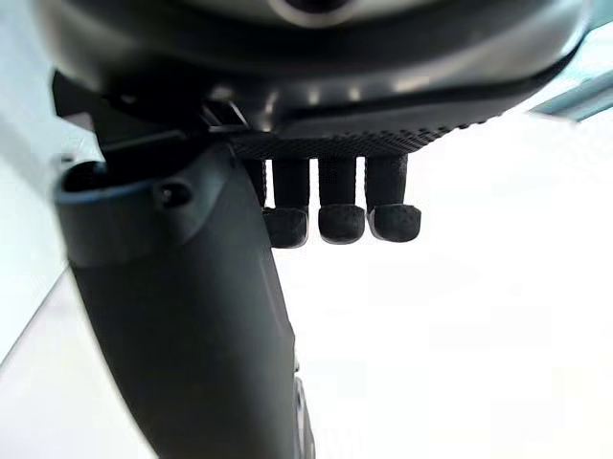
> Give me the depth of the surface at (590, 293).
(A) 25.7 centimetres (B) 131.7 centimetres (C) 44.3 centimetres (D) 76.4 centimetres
(C) 44.3 centimetres
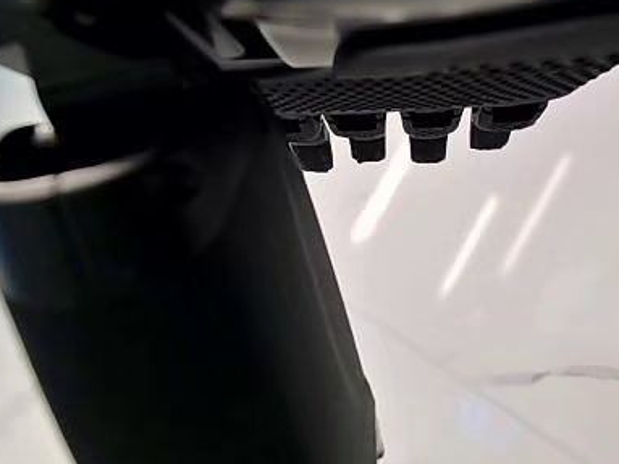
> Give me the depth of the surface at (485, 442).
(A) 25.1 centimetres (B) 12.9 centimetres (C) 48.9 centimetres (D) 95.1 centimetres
(C) 48.9 centimetres
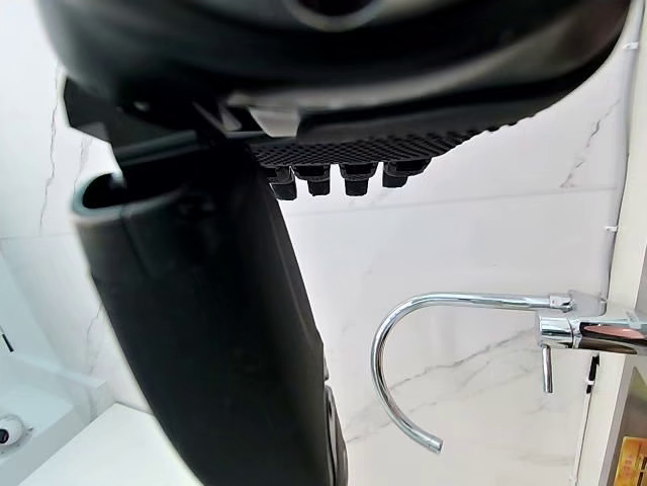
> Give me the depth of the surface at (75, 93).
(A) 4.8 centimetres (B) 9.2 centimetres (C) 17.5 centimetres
(A) 4.8 centimetres
